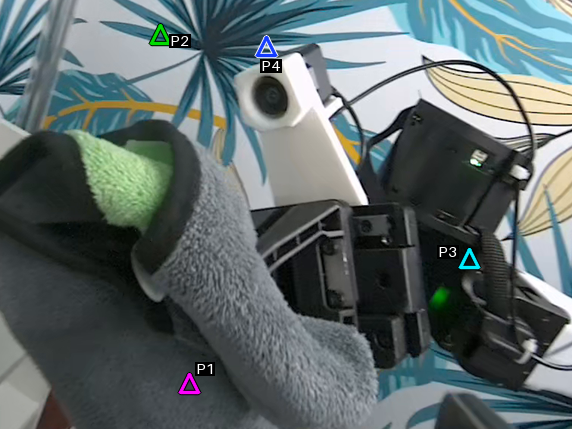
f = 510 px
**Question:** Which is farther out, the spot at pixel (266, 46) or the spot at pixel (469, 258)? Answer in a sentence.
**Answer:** Depth comparison of the spot at pixel (266, 46) and the spot at pixel (469, 258): the farther is the spot at pixel (266, 46).

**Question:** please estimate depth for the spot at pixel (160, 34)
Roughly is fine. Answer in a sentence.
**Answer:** From the look of it, the spot at pixel (160, 34) is 0.76 m from the camera.

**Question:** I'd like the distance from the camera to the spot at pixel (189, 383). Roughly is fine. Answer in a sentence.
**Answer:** The picture puts the spot at pixel (189, 383) at a depth of 0.19 m.

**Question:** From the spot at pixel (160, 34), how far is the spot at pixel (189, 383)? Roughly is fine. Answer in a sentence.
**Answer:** A straight line from the spot at pixel (160, 34) to the spot at pixel (189, 383) would be 0.68 m long.

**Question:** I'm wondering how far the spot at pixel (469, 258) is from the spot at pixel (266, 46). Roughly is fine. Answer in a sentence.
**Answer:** In the real scene, the spot at pixel (266, 46) and the spot at pixel (469, 258) are separated by 0.50 m, point to point.

